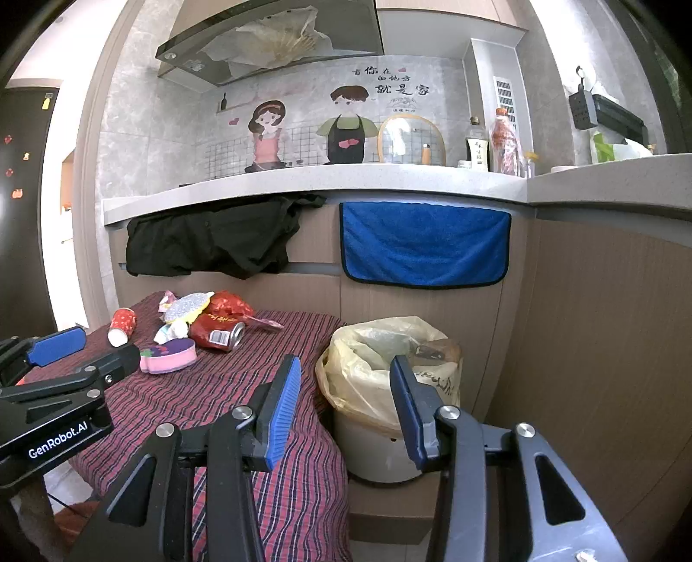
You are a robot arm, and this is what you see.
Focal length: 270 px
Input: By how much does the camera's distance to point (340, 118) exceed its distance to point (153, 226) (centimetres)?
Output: 34.6
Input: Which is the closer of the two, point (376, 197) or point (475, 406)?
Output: point (376, 197)
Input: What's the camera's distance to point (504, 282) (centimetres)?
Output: 51.4
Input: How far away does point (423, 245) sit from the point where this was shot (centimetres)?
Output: 52.0
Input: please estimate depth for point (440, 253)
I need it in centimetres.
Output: 51.7
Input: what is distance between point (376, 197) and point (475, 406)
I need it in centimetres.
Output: 59.2
